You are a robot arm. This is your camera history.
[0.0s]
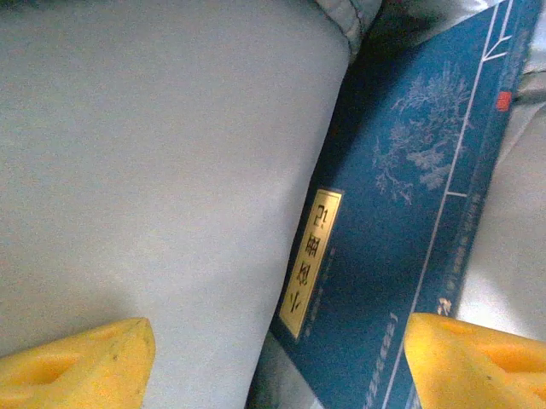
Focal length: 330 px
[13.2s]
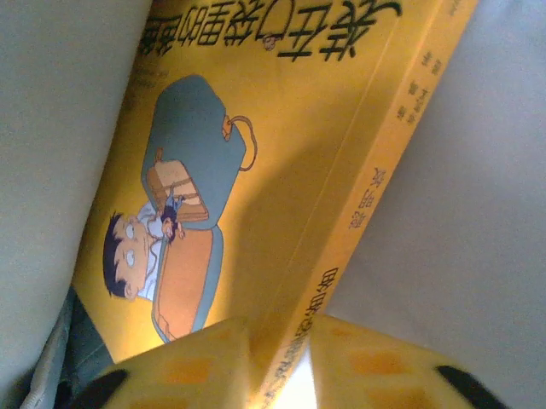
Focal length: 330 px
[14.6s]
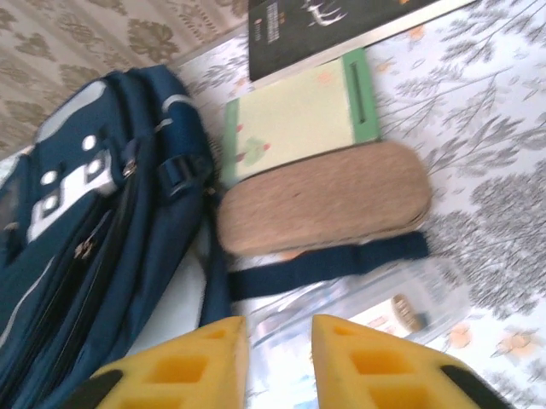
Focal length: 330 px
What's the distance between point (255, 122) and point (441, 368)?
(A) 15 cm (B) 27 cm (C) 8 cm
(B)
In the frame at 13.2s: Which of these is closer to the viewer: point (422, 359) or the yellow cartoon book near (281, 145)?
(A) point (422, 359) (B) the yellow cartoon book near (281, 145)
(A)
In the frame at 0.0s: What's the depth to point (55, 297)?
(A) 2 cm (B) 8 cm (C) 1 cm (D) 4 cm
(B)
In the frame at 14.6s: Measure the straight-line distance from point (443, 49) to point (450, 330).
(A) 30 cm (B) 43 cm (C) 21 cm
(C)
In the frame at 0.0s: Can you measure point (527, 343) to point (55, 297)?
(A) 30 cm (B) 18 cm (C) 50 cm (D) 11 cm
(D)
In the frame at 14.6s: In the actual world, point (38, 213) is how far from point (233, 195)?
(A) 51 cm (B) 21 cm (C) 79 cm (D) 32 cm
(B)
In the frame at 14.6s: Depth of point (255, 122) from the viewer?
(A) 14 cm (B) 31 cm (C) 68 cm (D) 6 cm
(B)
